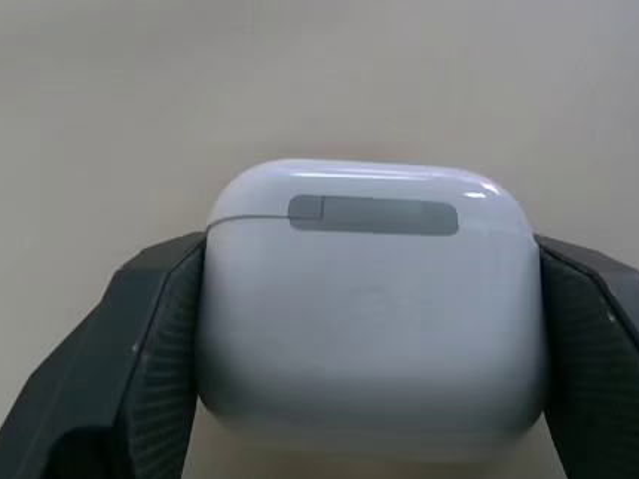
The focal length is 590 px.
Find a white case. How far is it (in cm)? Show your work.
Pixel: (373, 317)
Endpoints: (202, 297), (541, 321)
Span in pixels = sqrt((541 - 202)**2 + (321 - 297)**2) = 340 px
True span ~ 4.9 cm
Distance = focal length * true span / span in pixels = 590 * 4.9 / 340 = 8.5 cm
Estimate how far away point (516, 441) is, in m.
0.08
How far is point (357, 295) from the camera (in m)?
0.08
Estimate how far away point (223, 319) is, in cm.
8.2
